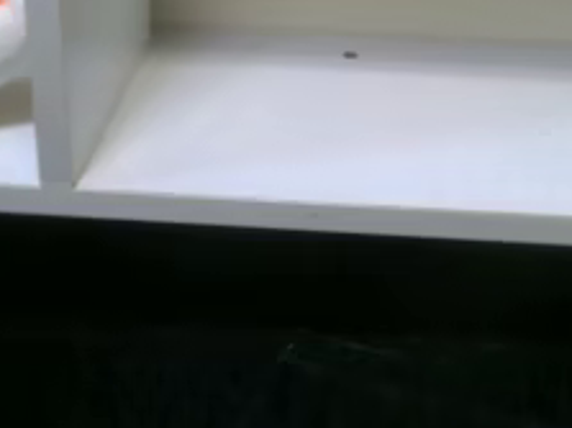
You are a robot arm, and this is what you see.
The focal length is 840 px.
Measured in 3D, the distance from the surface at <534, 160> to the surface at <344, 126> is 7.9 centimetres.
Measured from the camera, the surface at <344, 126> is 36.2 centimetres away.
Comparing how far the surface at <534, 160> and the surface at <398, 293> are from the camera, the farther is the surface at <398, 293>.
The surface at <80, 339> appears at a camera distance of 37.1 centimetres.
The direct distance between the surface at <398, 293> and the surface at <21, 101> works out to 19.5 centimetres.
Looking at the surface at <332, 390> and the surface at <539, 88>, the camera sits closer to the surface at <332, 390>.
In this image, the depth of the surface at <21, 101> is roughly 35.8 centimetres.
